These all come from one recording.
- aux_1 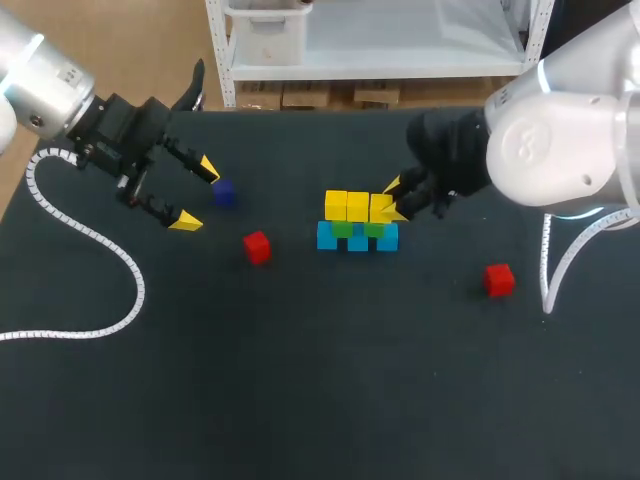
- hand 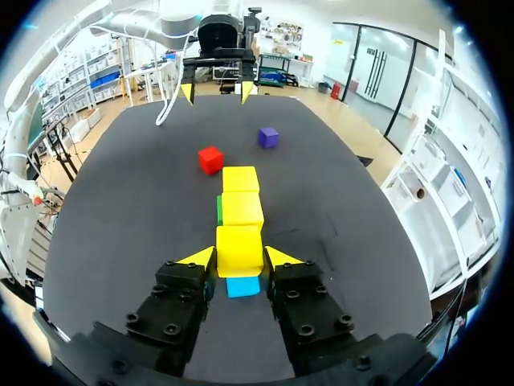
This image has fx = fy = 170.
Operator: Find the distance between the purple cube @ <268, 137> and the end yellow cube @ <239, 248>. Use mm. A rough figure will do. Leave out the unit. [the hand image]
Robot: 258
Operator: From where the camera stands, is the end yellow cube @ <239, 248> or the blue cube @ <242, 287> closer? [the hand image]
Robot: end yellow cube
